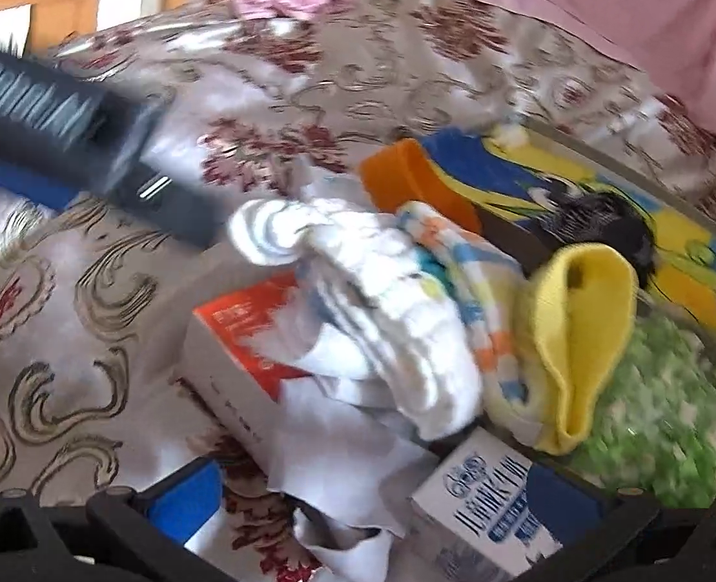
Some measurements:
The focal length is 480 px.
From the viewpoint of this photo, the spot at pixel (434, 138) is 43.2 centimeters away.
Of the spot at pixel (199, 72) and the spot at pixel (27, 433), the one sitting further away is the spot at pixel (199, 72).
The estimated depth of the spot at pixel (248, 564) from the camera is 15.1 centimeters.
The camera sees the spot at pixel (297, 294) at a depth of 19.8 centimeters.
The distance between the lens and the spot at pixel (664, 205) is 46.5 centimeters.
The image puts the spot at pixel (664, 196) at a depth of 46.1 centimeters.
